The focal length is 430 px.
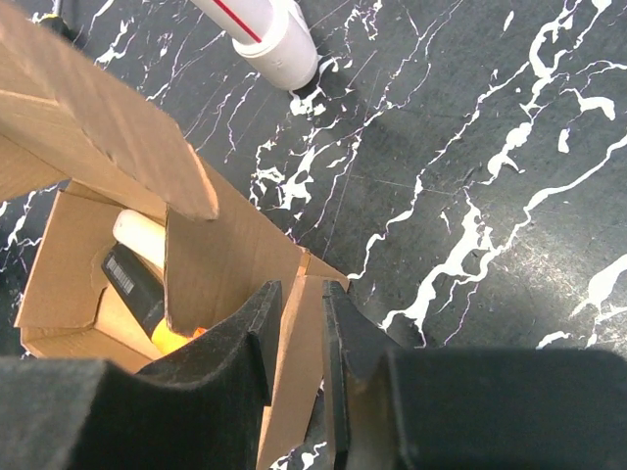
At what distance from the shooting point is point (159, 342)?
0.832ft

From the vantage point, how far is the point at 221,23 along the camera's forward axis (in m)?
0.20

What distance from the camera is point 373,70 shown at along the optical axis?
23.9cm

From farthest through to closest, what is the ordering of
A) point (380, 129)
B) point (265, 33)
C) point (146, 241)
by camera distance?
point (146, 241), point (380, 129), point (265, 33)

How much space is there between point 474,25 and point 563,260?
12.7cm

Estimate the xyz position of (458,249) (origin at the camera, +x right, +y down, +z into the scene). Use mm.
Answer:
(70, 7, 204)

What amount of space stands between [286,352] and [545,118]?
159 mm

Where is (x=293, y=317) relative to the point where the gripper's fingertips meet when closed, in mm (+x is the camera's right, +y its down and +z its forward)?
(-3, 15, 28)

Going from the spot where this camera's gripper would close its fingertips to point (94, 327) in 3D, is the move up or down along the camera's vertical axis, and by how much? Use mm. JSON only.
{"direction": "down", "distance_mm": 47}

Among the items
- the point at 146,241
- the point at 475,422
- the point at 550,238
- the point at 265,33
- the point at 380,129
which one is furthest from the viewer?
the point at 146,241

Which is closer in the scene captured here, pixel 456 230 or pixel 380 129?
pixel 456 230

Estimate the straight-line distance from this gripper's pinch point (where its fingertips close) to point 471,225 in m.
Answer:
0.10

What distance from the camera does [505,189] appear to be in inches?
7.83

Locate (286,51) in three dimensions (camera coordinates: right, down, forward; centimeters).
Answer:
(-1.4, -9.4, 21.8)

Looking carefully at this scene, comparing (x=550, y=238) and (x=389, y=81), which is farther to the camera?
(x=389, y=81)

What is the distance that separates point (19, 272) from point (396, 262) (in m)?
0.32

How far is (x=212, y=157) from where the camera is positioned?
0.28 meters

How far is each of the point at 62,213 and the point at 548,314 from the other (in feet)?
0.90

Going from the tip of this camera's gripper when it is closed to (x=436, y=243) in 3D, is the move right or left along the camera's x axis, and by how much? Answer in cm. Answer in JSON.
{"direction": "right", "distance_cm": 6.6}

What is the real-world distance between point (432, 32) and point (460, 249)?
118 mm

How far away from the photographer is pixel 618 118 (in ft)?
0.60

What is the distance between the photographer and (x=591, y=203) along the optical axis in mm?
182

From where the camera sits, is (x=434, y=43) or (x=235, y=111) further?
(x=235, y=111)

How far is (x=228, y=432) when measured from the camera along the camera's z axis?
0.244 feet

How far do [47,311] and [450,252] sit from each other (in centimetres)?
25.6

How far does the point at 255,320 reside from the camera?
0.11 meters

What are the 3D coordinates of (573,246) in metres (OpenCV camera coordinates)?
(0.114, 0.005, 0.183)
